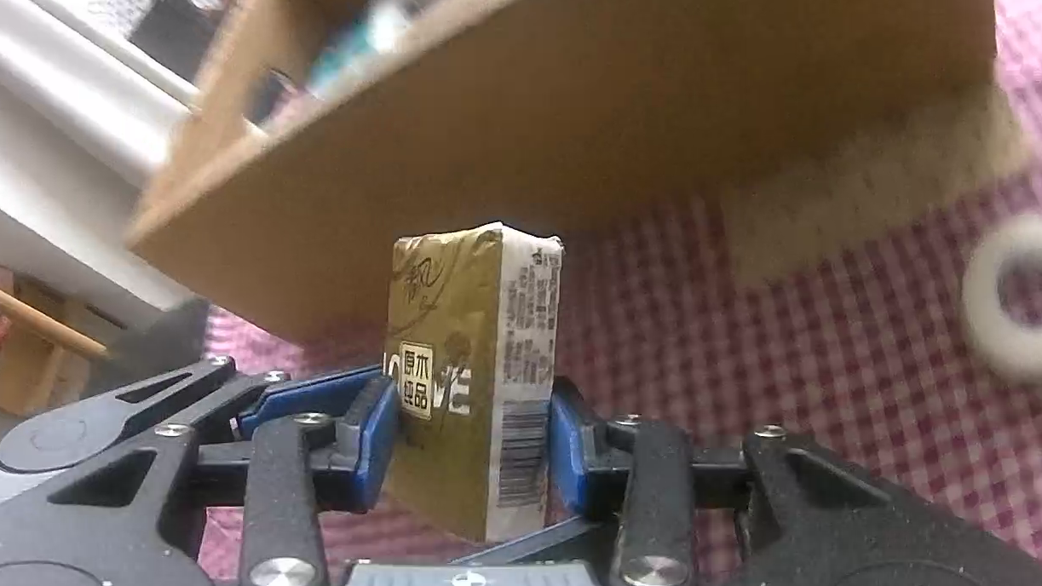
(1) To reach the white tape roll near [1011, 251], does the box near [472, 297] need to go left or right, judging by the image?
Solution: right
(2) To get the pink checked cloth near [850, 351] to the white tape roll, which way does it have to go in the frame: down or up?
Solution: up
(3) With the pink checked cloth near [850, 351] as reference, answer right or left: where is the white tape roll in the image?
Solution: right
